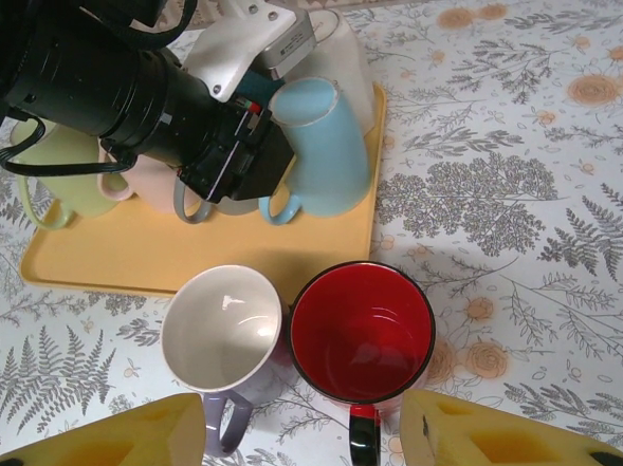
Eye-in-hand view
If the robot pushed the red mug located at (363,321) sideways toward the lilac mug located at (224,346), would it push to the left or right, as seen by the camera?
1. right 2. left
2
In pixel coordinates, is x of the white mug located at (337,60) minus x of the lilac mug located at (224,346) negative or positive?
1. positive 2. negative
1
